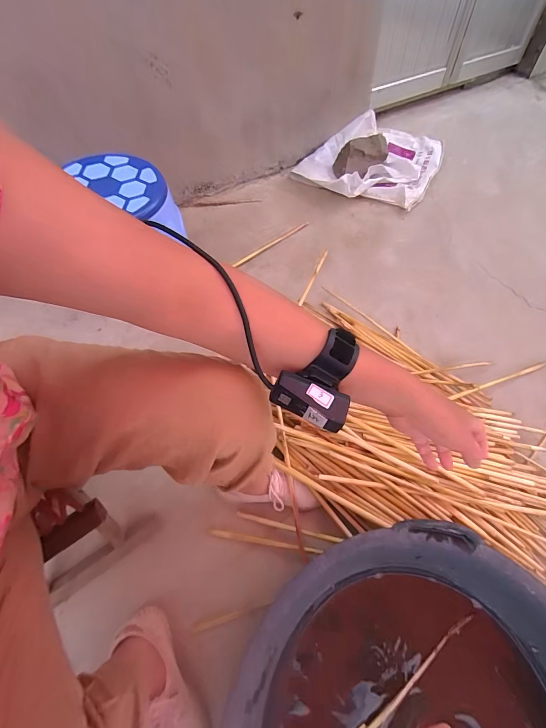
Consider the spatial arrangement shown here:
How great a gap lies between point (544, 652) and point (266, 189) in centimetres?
136.7

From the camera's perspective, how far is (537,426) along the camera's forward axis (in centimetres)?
74.5

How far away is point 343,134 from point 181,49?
63.8 cm

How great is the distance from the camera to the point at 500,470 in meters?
0.67

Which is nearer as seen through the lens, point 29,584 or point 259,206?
point 29,584

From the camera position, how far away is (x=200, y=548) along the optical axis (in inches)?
27.58

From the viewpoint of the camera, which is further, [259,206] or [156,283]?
[259,206]

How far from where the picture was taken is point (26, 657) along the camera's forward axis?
34.1cm

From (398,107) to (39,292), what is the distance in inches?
67.64

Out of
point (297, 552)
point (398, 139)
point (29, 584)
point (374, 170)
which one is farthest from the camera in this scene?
point (398, 139)

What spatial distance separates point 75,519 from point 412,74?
1.80m

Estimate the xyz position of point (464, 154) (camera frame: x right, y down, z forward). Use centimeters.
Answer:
(76.5, -83.0, 124.9)

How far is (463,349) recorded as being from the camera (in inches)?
33.94

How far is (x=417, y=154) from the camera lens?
1239 mm

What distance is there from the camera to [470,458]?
1.155 ft

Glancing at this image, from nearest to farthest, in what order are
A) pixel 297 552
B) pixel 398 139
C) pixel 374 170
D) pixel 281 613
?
pixel 281 613
pixel 297 552
pixel 374 170
pixel 398 139

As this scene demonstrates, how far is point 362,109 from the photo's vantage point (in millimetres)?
1265

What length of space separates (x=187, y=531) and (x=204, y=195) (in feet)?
3.37

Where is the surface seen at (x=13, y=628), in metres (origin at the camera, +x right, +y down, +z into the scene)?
(-0.241, 0.249, 0.353)

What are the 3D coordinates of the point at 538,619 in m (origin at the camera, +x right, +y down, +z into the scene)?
(0.402, 0.381, 0.490)

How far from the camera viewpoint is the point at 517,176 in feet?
3.80

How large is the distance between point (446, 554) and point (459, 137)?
1577 millimetres

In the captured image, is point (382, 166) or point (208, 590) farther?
point (382, 166)
